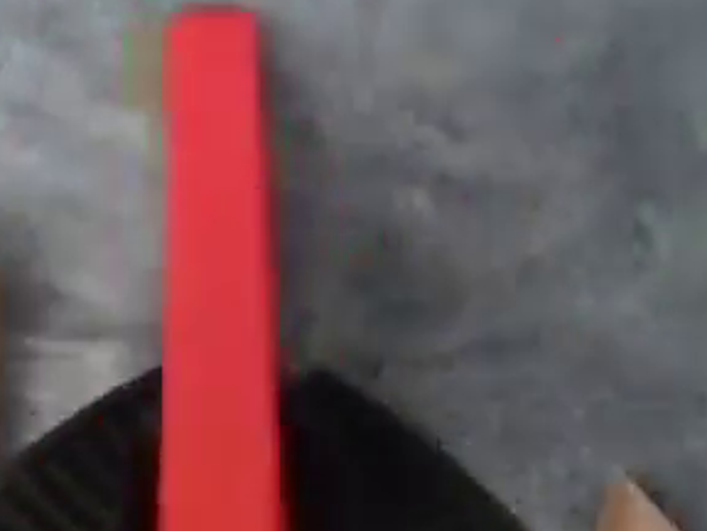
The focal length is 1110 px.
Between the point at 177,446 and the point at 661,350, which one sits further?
the point at 661,350

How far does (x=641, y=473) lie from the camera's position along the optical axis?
0.13m

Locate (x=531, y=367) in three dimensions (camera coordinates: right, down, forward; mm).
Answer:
(19, 11, 125)

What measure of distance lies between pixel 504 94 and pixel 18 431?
0.216 ft

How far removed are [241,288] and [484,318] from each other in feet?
0.10

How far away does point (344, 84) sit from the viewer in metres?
0.12

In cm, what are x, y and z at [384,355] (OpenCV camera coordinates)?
(0.3, 1.0, 12.5)

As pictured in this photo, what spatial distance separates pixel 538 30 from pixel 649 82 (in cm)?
1.3

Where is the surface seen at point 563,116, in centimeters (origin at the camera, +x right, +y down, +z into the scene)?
(2.2, -1.5, 11.7)

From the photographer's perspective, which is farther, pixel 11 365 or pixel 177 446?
pixel 11 365

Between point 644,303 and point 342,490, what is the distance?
40 mm

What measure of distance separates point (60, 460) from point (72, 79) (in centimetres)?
3.9

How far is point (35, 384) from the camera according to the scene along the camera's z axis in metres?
0.12

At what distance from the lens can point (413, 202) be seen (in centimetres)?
11.9

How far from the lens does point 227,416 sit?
10.1 centimetres

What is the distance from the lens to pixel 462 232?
12.0cm

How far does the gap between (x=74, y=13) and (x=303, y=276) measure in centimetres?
3.7

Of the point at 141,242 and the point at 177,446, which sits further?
the point at 141,242

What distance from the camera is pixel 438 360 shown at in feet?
0.41

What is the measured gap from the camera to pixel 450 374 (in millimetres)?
125

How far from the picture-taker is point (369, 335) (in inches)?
4.88
